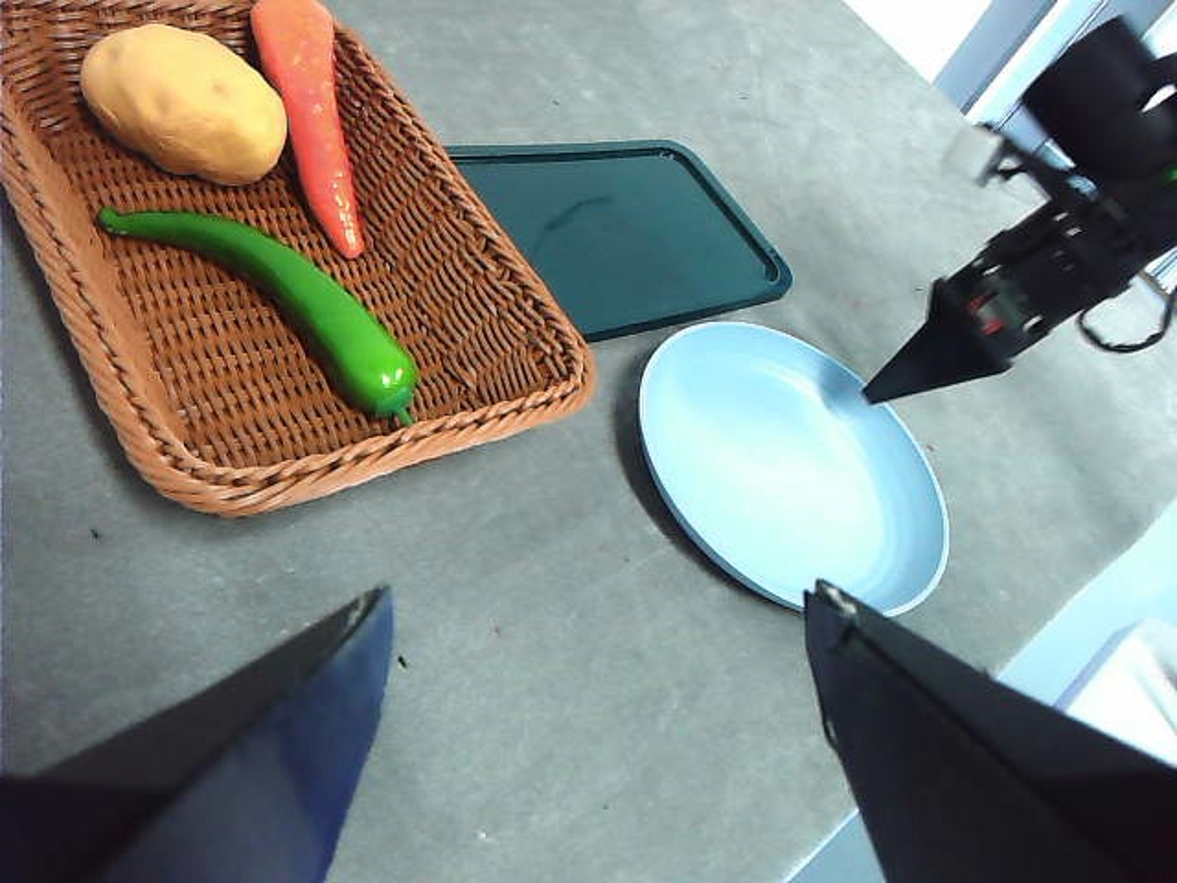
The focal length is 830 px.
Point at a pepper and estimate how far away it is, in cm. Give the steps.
Location: (278, 295)
Opposite edges: (162, 212), (415, 393)
Span in the image = sqrt((415 - 162)^2 + (393 - 212)^2) = 311 px
True span: about 14.9 cm
Distance from the camera = focal length * true span / span in the image = 830 * 14.9 / 311 = 39.8 cm
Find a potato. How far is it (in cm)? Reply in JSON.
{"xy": [184, 102], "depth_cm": 38.8}
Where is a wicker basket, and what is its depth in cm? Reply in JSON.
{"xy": [203, 400], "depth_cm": 35.4}
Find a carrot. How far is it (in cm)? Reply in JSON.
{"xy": [302, 109], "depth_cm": 42.0}
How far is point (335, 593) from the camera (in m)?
0.339
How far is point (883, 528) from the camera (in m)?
0.495
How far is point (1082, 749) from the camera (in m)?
0.081
